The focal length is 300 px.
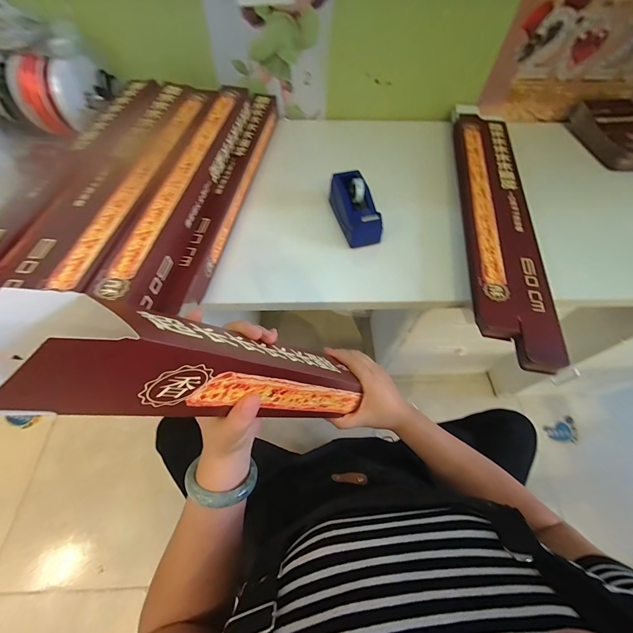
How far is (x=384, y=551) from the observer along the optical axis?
0.785 ft

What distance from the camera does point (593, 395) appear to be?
1182 millimetres

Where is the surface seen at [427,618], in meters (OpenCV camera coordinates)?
(0.071, 0.193, 0.189)

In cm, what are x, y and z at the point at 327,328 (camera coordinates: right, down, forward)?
(5.2, 5.6, 134.9)

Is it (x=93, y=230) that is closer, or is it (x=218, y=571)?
(x=218, y=571)

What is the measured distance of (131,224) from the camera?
424mm

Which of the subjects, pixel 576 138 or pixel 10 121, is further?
pixel 576 138

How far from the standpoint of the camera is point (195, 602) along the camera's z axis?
0.885 ft

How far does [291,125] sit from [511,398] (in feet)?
4.352

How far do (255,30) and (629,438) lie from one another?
1.893 meters

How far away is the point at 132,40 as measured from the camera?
2.154 feet

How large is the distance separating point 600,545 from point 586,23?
167.8 centimetres

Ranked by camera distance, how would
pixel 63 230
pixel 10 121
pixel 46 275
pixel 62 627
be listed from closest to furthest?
pixel 46 275, pixel 63 230, pixel 10 121, pixel 62 627

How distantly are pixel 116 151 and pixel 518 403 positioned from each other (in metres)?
1.555

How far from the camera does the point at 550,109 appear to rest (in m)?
0.780

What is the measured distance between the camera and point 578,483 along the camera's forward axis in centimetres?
118.4

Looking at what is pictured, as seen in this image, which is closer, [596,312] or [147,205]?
[147,205]

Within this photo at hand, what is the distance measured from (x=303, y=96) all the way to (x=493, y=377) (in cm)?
125.2

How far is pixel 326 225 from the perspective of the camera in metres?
0.599

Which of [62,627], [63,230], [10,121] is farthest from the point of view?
[62,627]

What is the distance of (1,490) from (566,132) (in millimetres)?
2107

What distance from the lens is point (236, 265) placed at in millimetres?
530

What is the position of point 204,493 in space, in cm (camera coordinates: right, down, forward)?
(-10.8, 17.1, 28.6)
